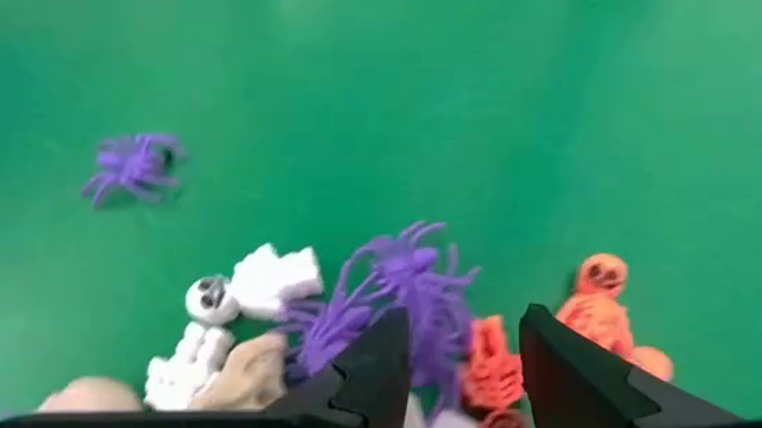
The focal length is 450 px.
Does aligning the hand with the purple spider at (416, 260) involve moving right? nope
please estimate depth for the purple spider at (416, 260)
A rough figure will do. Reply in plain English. Seen from the camera, the purple spider at (416, 260) lies at a depth of 13 cm.
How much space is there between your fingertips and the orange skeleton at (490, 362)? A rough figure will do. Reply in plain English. From the end effector fingertips to the orange skeleton at (490, 362) it is 2 cm.
